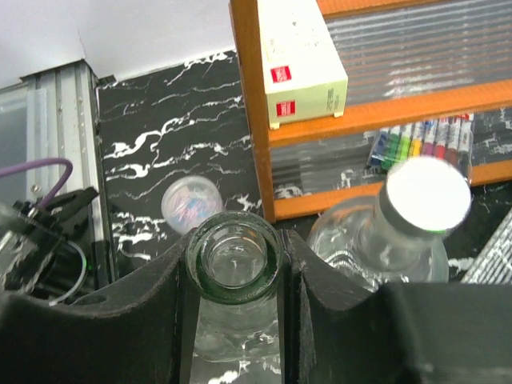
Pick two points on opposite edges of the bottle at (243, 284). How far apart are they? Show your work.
Actual size: about 2.6 cm
Endpoints: (199, 289), (277, 281)
Size in the image = sqrt((277 - 199)^2 + (289 - 281)^2) = 78 px
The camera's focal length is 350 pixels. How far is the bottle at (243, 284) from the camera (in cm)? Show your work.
Depth = focal length * actual size / size in the image = 350 * 2.6 / 78 = 11.7 cm
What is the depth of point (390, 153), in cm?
37.6
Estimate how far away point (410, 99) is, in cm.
25.1
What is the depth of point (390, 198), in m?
0.138
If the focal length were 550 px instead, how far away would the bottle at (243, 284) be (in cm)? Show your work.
Depth = focal length * actual size / size in the image = 550 * 2.6 / 78 = 18.3 cm
